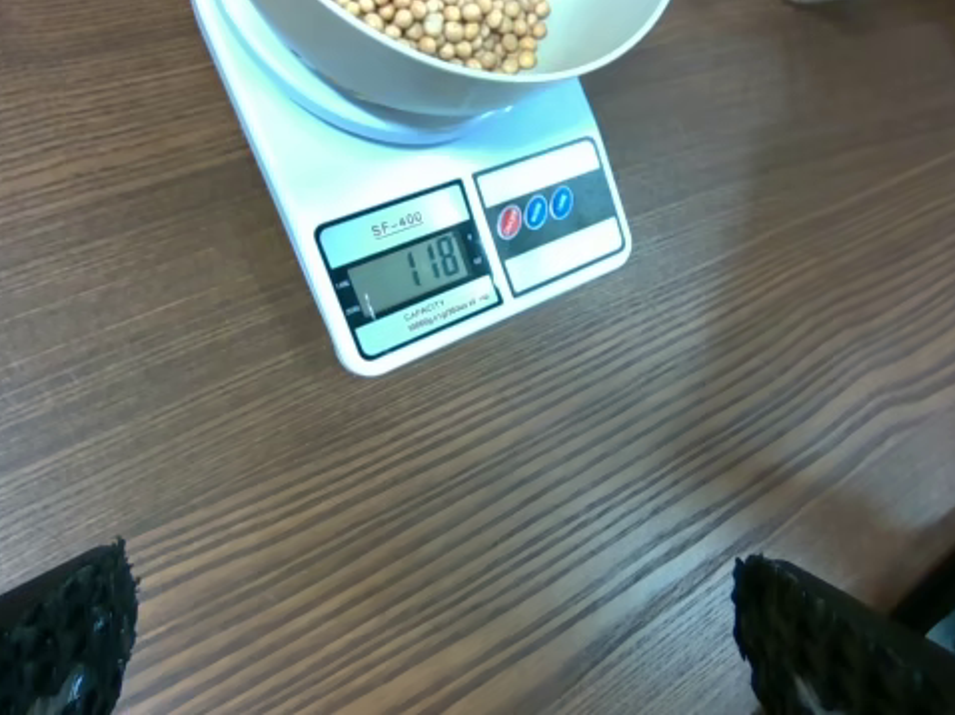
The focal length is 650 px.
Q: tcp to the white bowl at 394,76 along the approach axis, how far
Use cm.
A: That'd be 14.0 centimetres.
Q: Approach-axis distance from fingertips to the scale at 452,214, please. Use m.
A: That'd be 0.195 metres.
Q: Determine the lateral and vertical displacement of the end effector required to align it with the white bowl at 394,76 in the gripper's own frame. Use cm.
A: You'd move 1.6 centimetres left and 6.2 centimetres up.
